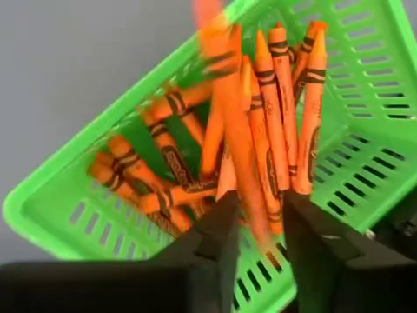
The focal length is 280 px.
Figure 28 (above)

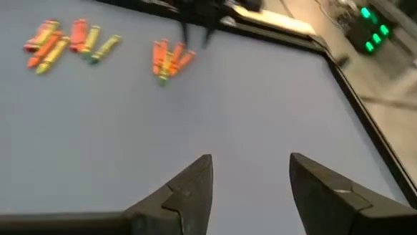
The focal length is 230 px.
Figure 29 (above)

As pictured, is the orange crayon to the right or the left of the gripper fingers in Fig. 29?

left

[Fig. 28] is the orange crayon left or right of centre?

right

